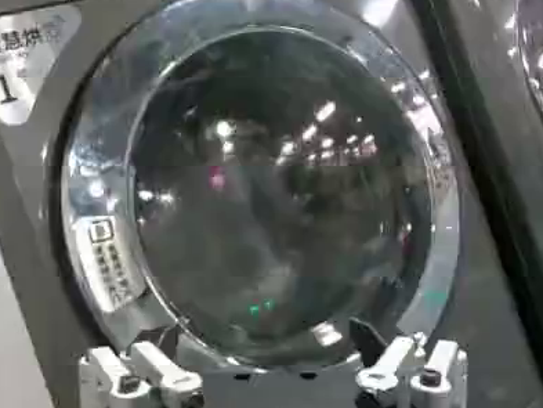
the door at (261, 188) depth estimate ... 63.0 cm
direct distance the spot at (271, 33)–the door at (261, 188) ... 20.3 cm
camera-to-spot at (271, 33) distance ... 61.0 cm
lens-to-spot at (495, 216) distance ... 73.9 cm
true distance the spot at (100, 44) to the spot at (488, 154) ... 59.2 cm
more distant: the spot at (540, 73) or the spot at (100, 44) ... the spot at (540, 73)
